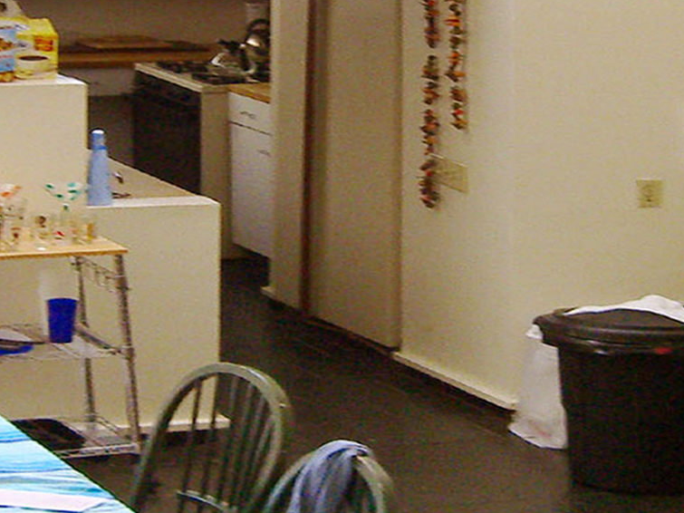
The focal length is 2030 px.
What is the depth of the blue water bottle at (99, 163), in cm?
736.7
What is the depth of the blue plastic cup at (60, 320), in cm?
707.4
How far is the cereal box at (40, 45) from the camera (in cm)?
734.0
